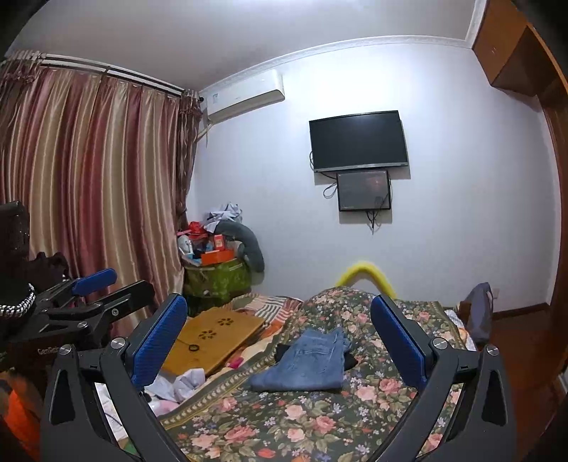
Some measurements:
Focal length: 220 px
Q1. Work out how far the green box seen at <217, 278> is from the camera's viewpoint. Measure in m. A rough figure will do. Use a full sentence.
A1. The z-distance from the camera to the green box seen at <217, 278> is 1.68 m.

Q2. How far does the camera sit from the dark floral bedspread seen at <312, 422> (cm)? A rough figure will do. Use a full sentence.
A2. The estimated depth of the dark floral bedspread seen at <312, 422> from the camera is 32 cm.

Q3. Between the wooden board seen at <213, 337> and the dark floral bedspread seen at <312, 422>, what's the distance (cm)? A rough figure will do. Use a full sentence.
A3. The straight-line distance between the wooden board seen at <213, 337> and the dark floral bedspread seen at <312, 422> is 63 cm.

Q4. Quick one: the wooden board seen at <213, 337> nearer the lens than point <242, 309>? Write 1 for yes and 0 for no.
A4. 1

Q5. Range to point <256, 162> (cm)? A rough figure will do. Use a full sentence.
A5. In camera coordinates, point <256, 162> has a depth of 191 cm.

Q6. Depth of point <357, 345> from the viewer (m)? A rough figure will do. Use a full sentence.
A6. From the lens, point <357, 345> is about 0.64 m away.

